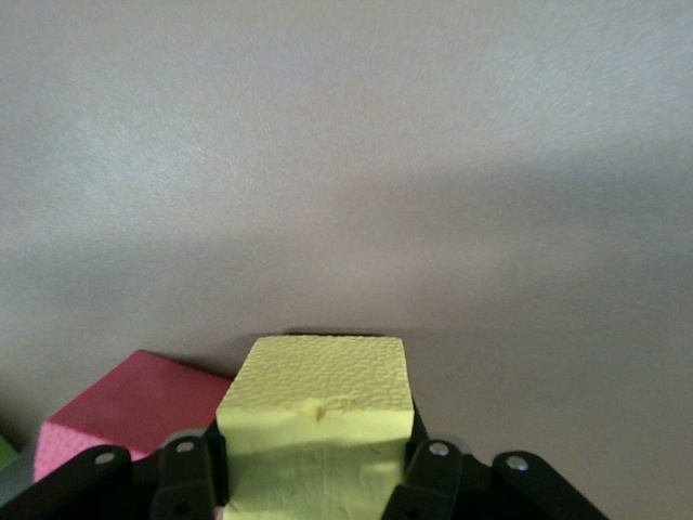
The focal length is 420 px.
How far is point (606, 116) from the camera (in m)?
0.16
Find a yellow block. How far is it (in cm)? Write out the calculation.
Location: (316, 411)
Opposite edges: (219, 427), (410, 427)
Span in the image = 410 - 219 = 191 px
Actual span ≈ 5.7 cm
Distance from the camera = focal length × actual span / span in the image = 420 × 5.7 / 191 = 12.5 cm
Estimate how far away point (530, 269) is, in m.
0.17
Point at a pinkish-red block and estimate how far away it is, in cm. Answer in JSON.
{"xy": [153, 398], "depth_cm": 16.0}
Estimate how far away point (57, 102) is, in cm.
16.9
